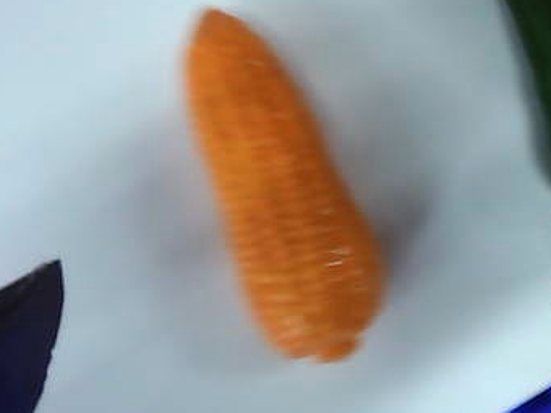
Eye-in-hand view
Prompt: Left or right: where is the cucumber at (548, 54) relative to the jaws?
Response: right

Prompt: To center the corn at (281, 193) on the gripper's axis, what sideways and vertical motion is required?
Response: left: 0.5 in, down: 1.5 in

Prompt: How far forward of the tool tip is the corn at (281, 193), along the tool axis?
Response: 4.6 in

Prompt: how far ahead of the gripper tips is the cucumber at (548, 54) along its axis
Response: 6.1 in

